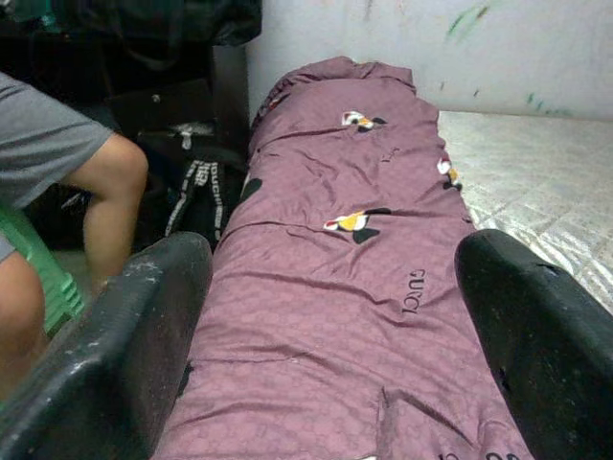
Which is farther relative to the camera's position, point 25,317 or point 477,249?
point 25,317

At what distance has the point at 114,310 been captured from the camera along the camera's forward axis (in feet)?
0.20

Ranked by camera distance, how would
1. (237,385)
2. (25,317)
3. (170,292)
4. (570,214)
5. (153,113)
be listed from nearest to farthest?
(170,292) < (237,385) < (25,317) < (570,214) < (153,113)

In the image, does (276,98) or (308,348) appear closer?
(308,348)

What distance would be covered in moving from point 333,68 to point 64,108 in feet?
2.57

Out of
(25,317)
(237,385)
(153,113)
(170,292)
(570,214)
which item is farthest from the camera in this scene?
(153,113)

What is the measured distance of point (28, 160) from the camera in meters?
0.74

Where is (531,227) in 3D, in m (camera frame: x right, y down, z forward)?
(0.452, -0.001, 0.786)

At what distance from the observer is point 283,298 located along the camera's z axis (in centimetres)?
57.8

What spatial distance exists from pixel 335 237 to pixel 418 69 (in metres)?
0.87

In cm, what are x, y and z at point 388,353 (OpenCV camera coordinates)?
(10.5, 16.2, 50.5)

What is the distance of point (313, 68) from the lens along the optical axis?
49.59 inches

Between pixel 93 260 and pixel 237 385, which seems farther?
pixel 93 260

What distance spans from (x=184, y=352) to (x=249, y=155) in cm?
107.2

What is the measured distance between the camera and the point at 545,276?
0.235ft

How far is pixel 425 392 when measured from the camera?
0.46 m

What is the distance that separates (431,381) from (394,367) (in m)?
0.05

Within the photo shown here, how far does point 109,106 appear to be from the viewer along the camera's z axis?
1.05 meters

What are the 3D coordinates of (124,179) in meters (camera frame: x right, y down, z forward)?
(-0.393, -0.104, 0.836)

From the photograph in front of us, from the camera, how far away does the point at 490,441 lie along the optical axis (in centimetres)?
39.5

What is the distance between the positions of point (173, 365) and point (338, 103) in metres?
1.14

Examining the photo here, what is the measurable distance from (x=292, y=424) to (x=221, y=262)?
32.4cm

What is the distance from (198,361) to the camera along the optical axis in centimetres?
50.3
